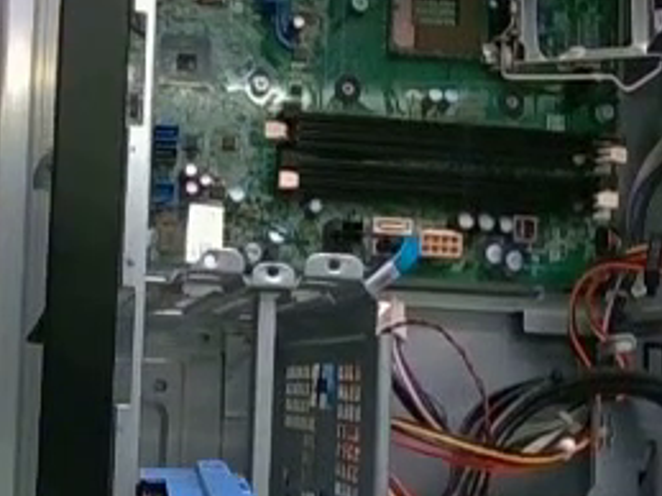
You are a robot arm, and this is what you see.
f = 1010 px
[request] Measure how far the spot at pixel [31, 374] and the spot at pixel [172, 113] are from each other.
A. 19.7 cm
B. 12.8 cm
C. 5.4 cm
D. 8.3 cm
[reply] B
[request] I need to know which of the spot at pixel [351, 264] and the spot at pixel [31, 374] is farther from the camera.
A. the spot at pixel [351, 264]
B. the spot at pixel [31, 374]
[reply] B
[request] Distance of the spot at pixel [95, 354] from the lens?
A. 18.5 cm
B. 51.4 cm
C. 26.0 cm
D. 36.6 cm
[reply] C
[request] does the camera sit more than 85 cm from the spot at pixel [392, 233]
A. No
B. Yes
[reply] A
[request] Estimate the distance between the camera and the spot at pixel [261, 139].
A. 6.4 cm
B. 12.2 cm
C. 44.2 cm
D. 23.2 cm
[reply] C
[request] How far is the spot at pixel [172, 113] from me, looking through this camera?
A. 43.3 cm
B. 87.7 cm
C. 21.3 cm
[reply] A
